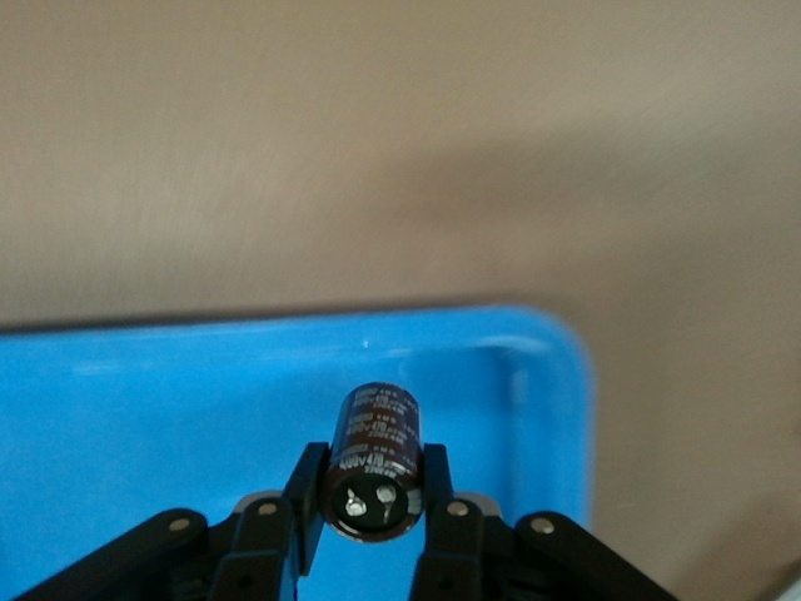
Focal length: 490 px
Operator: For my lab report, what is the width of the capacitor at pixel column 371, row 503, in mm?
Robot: 26
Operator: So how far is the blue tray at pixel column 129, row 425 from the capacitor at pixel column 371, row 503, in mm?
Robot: 150
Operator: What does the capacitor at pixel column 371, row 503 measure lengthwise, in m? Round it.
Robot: 0.05
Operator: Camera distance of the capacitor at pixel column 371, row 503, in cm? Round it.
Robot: 13
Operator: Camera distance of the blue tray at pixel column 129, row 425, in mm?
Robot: 225
